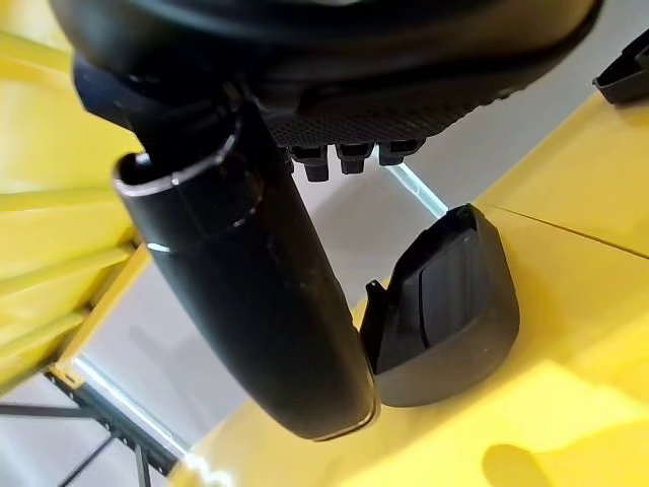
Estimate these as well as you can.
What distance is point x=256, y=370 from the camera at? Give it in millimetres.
The camera is 70 millimetres from point x=256, y=370.
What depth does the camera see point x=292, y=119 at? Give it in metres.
About 0.060 metres.
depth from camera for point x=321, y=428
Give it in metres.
0.081 metres.
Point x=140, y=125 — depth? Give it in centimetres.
Depth: 5.3 centimetres.
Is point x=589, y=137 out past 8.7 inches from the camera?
yes
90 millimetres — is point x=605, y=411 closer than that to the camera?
no
